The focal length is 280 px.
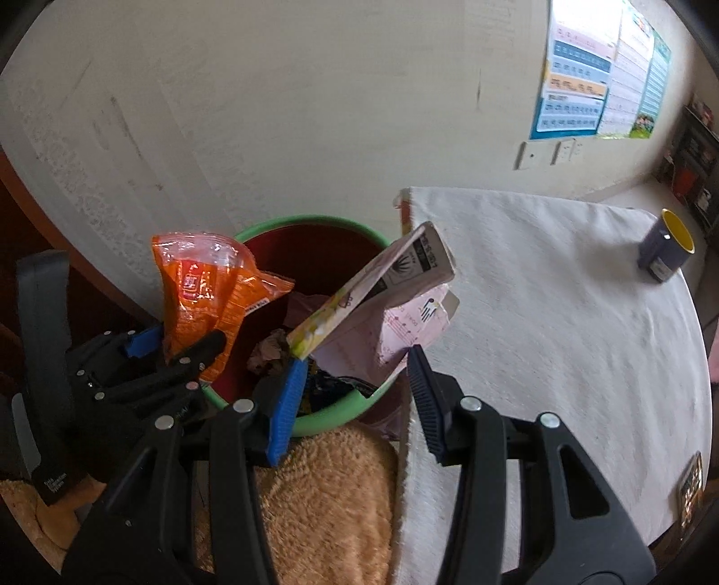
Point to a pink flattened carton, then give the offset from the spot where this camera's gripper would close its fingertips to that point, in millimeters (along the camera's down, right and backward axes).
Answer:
(386, 297), offset (-31, 10, 16)

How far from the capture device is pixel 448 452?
2.50 inches

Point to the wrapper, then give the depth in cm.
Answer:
[211,288], 17.8 cm

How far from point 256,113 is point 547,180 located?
0.820m

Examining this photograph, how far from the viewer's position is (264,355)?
32.8 cm

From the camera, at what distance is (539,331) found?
0.765 ft

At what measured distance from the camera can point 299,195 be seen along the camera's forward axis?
18.51 inches

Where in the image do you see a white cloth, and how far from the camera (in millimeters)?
[561,315], 237 millimeters

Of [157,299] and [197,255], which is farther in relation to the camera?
[157,299]

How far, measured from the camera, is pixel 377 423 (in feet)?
0.748

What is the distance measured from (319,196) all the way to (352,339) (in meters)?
0.421

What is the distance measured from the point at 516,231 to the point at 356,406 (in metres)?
0.276

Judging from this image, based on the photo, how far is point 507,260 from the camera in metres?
0.281

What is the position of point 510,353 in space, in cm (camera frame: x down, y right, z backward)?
(6.6, 14.3, -22.6)

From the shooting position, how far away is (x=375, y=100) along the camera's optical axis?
368 millimetres

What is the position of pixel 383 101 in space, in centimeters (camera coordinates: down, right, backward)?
(-29.1, 4.0, -37.4)

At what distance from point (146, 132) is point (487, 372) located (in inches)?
20.45

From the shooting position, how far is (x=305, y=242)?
1.129 ft

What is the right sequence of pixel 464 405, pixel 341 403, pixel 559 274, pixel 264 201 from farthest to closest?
pixel 264 201 > pixel 559 274 > pixel 341 403 > pixel 464 405

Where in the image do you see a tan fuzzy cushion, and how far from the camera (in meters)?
[323,509], 0.150 meters

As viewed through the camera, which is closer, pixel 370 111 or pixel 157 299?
pixel 370 111
